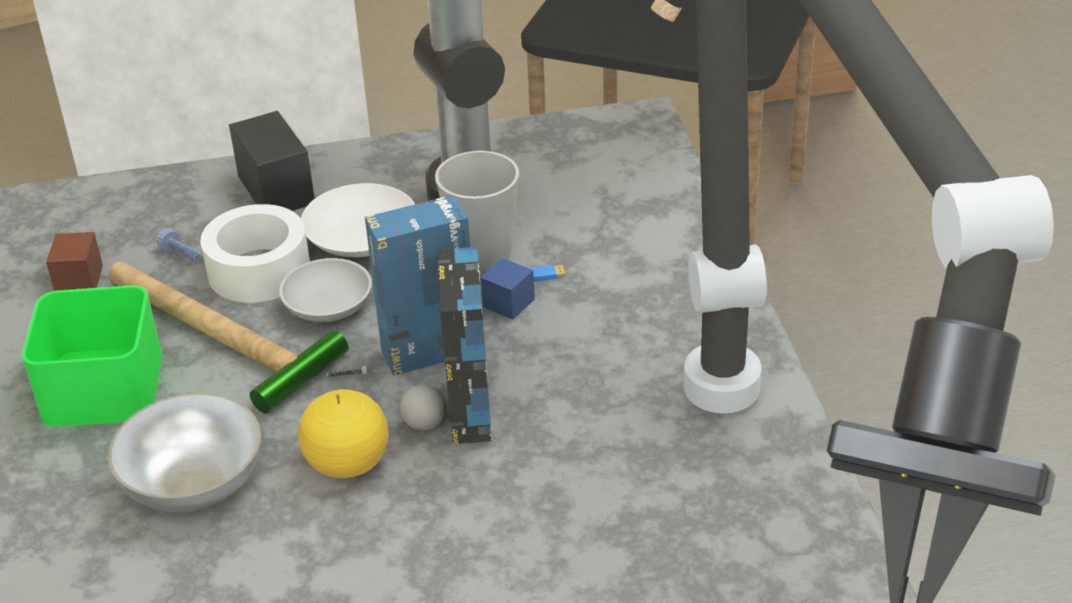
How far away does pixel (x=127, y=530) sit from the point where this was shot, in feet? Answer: 4.7 feet
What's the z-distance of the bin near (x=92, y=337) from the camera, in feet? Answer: 5.3 feet
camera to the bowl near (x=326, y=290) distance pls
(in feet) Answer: 5.6 feet
